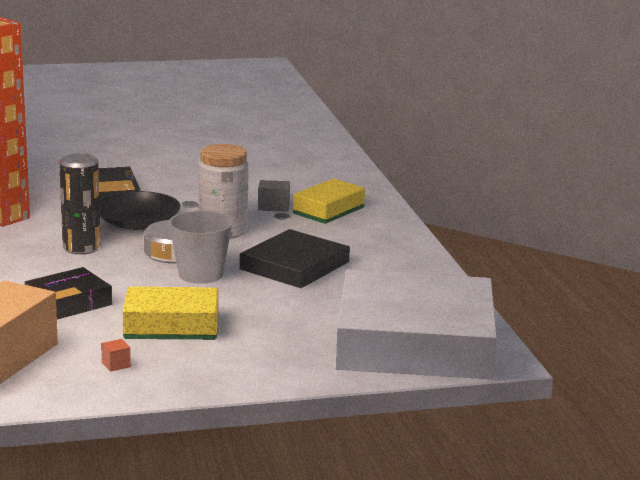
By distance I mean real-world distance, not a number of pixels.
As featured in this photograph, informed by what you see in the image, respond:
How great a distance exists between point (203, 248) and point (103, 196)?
34.9 cm

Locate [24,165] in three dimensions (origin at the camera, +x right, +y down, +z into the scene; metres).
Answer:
(-0.431, -0.109, 2.041)

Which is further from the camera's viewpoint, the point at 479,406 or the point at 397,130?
the point at 397,130

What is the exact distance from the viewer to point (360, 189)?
2.15 metres

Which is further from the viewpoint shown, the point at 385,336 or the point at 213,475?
the point at 213,475

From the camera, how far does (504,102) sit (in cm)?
409.6

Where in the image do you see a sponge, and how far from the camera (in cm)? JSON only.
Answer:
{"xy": [171, 313], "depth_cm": 170.3}

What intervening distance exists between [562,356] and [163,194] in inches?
66.35

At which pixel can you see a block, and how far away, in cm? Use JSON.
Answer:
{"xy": [116, 355], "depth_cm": 162.9}

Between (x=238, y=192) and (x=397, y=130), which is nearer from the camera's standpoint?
(x=238, y=192)

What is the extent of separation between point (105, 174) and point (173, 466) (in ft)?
3.19

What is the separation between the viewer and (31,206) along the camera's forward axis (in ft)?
6.97

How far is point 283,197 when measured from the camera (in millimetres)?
2128

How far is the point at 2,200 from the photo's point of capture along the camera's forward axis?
79.84 inches

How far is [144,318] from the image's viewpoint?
5.589 ft

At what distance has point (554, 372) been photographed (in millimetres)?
3444

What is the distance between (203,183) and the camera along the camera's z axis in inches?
78.74

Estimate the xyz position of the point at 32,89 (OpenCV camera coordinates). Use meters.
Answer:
(-0.556, -0.291, 2.710)

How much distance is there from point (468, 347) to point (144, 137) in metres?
1.00
